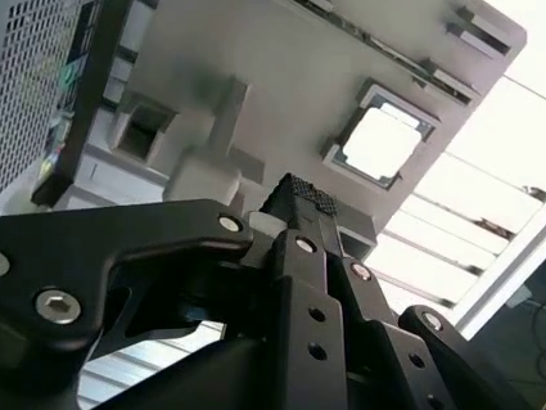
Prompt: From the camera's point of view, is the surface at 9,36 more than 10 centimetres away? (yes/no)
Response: yes

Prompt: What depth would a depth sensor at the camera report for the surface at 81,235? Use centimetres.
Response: around 8.8 centimetres

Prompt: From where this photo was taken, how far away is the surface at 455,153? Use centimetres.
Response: around 37.4 centimetres

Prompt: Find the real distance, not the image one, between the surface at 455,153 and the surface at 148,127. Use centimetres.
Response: around 21.9 centimetres

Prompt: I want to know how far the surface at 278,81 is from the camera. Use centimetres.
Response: around 34.7 centimetres

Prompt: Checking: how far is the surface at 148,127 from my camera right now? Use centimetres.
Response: around 34.5 centimetres

